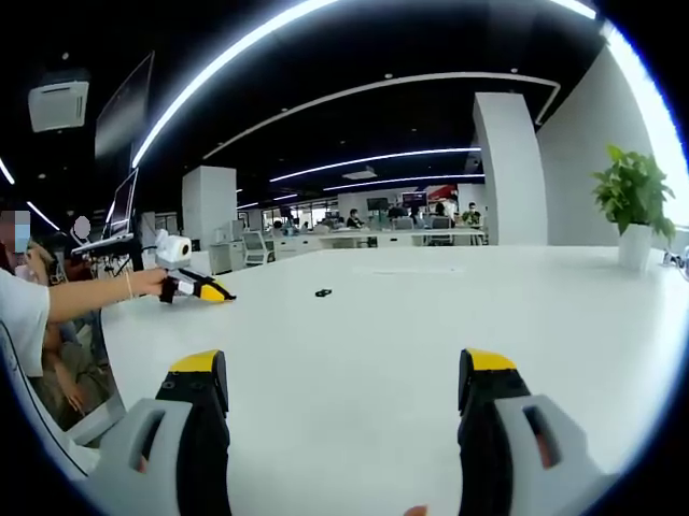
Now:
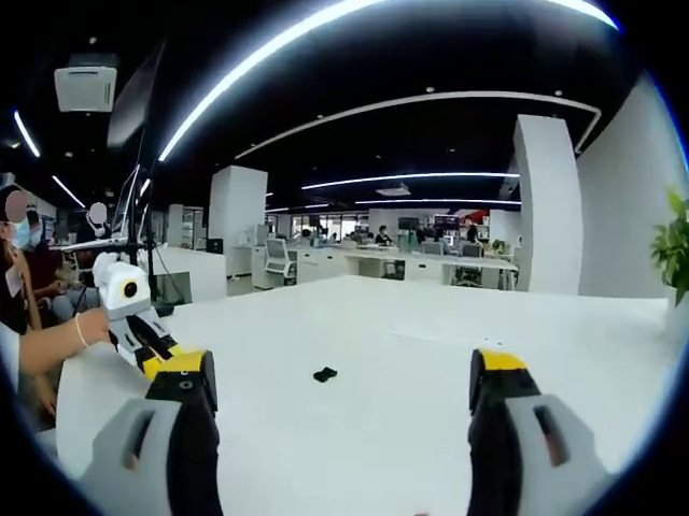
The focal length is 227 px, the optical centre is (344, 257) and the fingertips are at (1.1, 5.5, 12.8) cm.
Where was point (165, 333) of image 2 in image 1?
[206, 275]
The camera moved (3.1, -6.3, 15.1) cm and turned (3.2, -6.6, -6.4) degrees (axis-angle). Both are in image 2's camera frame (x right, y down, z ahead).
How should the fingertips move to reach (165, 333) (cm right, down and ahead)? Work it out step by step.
Same point in image 1: (206, 275)
Lens distortion: too large to triangulate
Depth ≈ 21.4 cm
Right of the camera ≈ -23.2 cm
Down from the camera ≈ 10.0 cm
From the fingertips = (right, down, depth) − fingertips = (-23.2, 10.0, 21.4) − (1.1, 5.5, 12.8) = (-24.3, 4.5, 8.6) cm
Between the fingers? no
